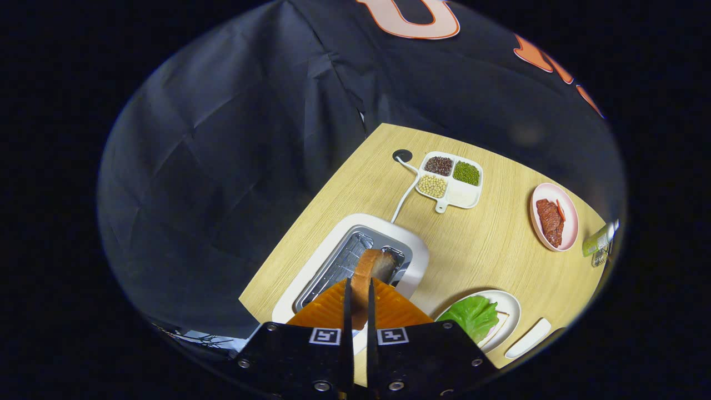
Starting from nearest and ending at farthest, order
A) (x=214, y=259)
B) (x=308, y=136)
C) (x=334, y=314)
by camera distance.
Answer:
(x=334, y=314), (x=214, y=259), (x=308, y=136)

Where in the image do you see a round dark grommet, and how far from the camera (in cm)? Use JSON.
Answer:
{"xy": [401, 155], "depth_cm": 51.6}

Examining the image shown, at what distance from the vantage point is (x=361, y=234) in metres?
0.224

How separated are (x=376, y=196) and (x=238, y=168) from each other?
56.9 cm

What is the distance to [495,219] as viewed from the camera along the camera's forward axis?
339 millimetres

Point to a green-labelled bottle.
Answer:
(599, 241)

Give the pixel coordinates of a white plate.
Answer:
(514, 304)

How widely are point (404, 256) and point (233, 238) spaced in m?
0.770

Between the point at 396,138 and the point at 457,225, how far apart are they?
1.307 ft

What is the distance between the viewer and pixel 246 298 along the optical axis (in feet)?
1.237

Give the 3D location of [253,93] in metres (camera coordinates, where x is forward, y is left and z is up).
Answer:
(0.484, 0.424, 0.518)

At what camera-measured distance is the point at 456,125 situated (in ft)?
1.946

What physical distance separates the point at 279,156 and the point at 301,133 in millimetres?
173

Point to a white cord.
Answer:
(398, 208)

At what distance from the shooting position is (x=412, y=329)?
0.065 metres

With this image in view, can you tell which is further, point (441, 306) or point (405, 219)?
point (405, 219)

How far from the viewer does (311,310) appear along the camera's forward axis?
0.295 ft

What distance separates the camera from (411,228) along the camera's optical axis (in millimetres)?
383

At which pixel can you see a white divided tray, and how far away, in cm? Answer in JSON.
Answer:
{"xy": [451, 180], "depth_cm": 40.3}

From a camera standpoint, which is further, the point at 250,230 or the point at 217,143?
the point at 250,230

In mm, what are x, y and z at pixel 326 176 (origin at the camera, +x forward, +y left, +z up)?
(993, 189, 194)

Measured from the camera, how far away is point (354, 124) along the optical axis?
2.876 ft

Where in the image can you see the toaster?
(355, 258)
